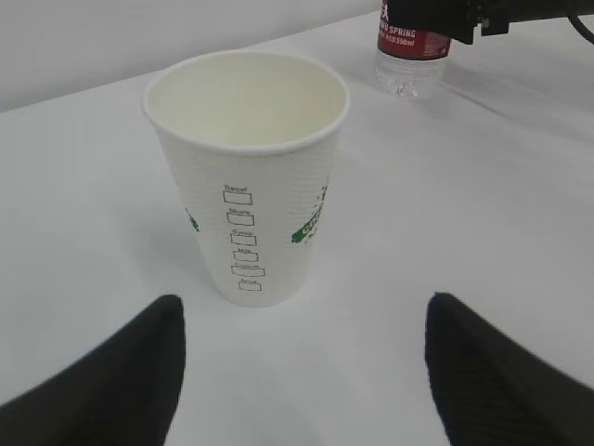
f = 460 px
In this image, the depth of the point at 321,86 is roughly 215 mm.
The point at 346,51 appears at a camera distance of 517 mm.
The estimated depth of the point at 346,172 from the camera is 352 mm.
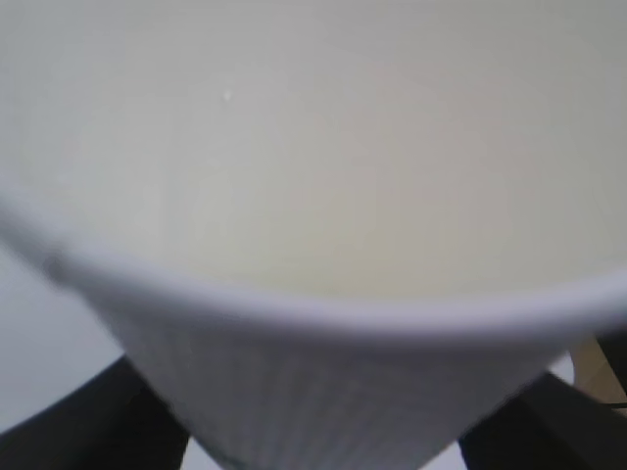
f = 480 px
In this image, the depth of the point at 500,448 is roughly 84 mm.
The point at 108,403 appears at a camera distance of 78 mm.
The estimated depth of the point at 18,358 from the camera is 333 mm.
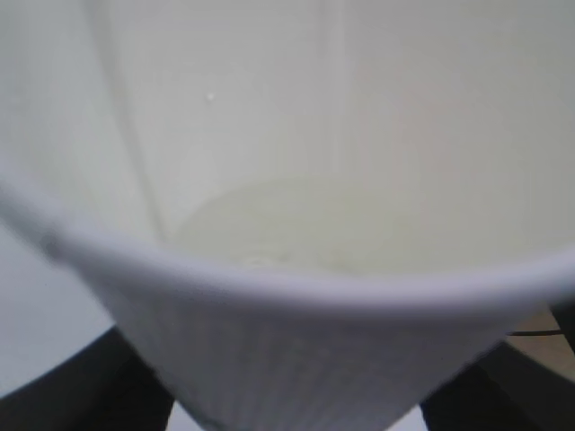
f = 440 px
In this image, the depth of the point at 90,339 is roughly 313 mm.
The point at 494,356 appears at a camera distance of 84 mm.
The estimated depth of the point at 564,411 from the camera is 64 mm.
